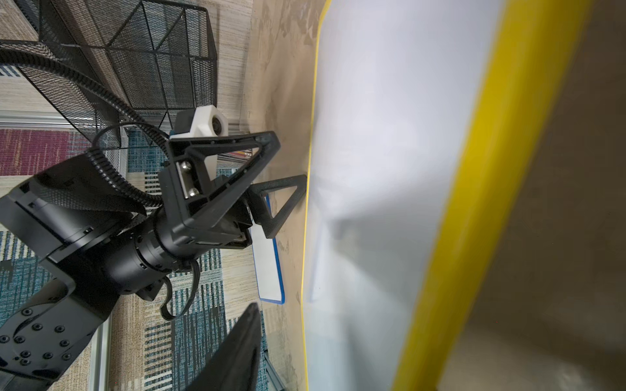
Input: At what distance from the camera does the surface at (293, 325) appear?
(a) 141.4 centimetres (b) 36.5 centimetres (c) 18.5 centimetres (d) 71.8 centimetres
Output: b
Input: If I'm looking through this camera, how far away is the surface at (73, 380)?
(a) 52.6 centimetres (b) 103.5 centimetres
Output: a
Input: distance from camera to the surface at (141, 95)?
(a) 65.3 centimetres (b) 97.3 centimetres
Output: a
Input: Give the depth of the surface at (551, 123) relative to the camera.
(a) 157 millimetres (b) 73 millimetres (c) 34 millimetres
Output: b
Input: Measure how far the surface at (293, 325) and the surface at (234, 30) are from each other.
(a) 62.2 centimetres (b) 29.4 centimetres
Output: a
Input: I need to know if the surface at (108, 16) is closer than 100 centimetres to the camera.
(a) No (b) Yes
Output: b
